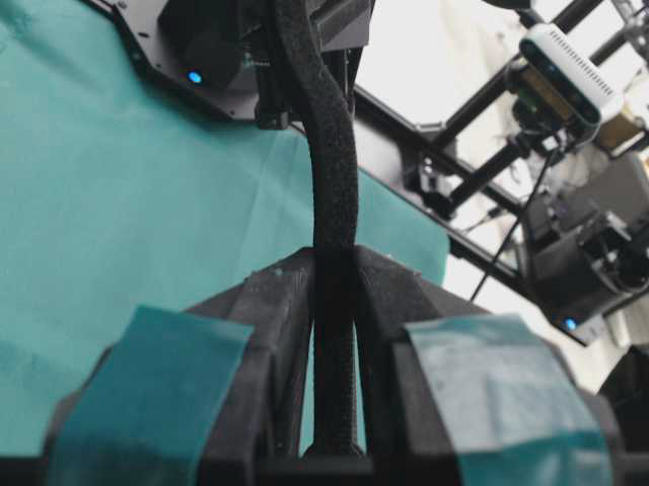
Is point 258,152 less than 1 m away from where the picture was taken?
Yes.

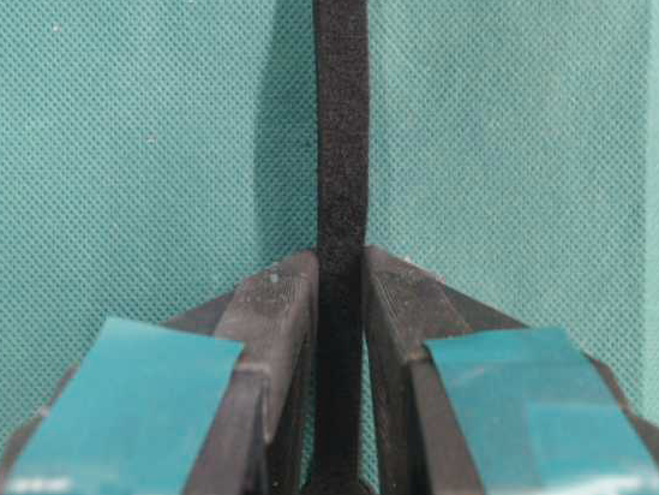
Is point 509,300 less than 0.07 m away from where the picture was taken?
No.

